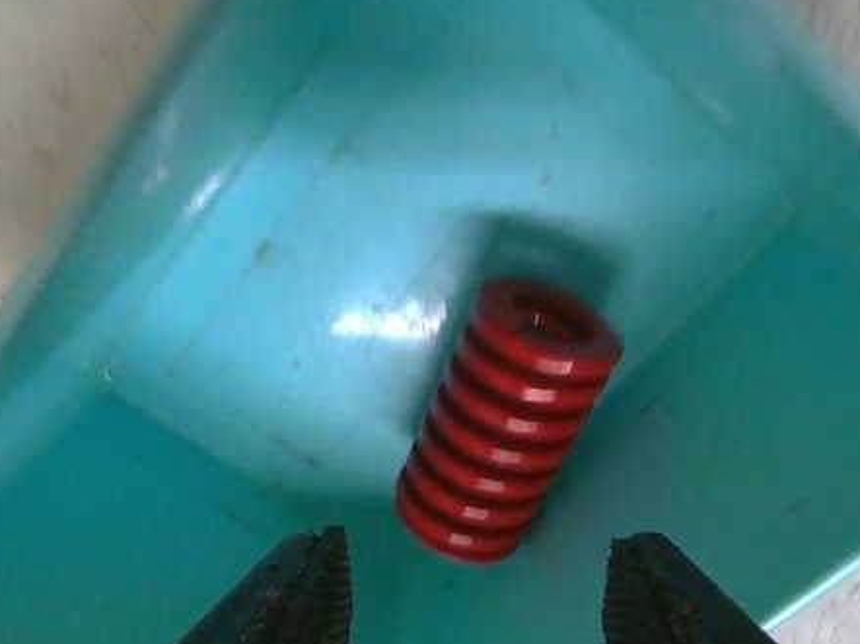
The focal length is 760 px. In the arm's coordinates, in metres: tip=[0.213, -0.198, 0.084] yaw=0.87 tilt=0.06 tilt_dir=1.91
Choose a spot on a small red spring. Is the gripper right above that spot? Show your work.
Small red spring: pixel (536, 358)
Spot straight below the gripper: (480, 395)
Offset right in the image ≈ 0.010 m
Offset up in the image ≈ 0.007 m
Image right, in the arm's axes = (cos(yaw), sin(yaw)) = (cos(0.87), sin(0.87)) = (0.645, 0.764)
Image up, in the arm's axes = (-sin(yaw), cos(yaw)) = (-0.764, 0.645)
Move = offset right × image right + offset up × image up = 0.010 × (0.645, 0.764) + 0.007 × (-0.764, 0.645) = (0.001, 0.012) m
Target = tip + move = (0.213, -0.198) + (0.001, 0.012) = (0.214, -0.186) m
Distance to move = √(0.001² + 0.012²) = 0.012 m
Lined up (within 0.02 m)? 0.012 < 0.02, so yes
